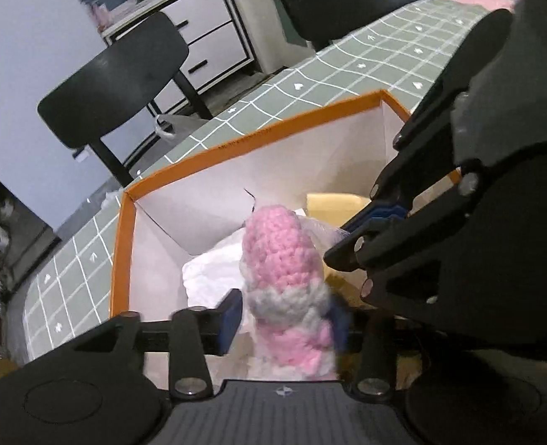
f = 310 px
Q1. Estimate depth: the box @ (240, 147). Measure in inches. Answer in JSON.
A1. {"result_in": 8.8}

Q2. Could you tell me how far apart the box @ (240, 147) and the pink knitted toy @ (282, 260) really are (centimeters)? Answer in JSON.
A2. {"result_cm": 12.9}

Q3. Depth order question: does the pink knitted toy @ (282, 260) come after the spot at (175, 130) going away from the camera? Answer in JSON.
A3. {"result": false}

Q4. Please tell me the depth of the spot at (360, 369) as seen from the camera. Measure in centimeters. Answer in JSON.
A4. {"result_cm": 6.7}

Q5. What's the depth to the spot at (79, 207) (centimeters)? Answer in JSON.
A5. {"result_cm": 163.1}

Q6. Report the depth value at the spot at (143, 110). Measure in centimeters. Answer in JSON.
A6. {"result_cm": 156.9}

